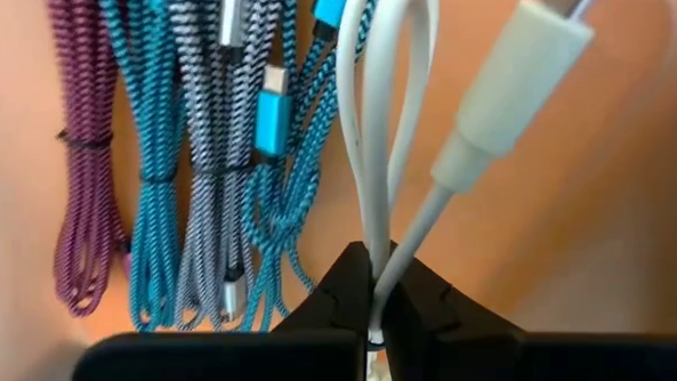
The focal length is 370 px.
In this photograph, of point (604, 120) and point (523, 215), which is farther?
point (523, 215)

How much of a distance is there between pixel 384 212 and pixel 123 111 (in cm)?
9.7

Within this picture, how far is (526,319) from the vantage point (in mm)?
149

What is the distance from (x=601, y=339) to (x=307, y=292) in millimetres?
131

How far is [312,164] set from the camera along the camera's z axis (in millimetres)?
121

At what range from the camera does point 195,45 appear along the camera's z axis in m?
0.098

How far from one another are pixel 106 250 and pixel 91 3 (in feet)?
0.292

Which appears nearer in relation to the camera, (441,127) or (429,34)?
(429,34)

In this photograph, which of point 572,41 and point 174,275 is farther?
point 174,275

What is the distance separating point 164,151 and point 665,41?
0.486 feet

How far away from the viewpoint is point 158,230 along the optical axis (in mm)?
131

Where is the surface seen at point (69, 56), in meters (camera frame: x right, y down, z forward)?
(-0.075, -0.037, 0.101)

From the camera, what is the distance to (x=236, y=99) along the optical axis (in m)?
0.106

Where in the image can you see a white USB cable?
(391,178)

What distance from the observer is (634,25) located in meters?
0.101

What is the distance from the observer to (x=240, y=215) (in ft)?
0.417

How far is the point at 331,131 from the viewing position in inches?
4.83

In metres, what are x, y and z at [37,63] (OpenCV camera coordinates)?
(-0.107, -0.045, 0.128)
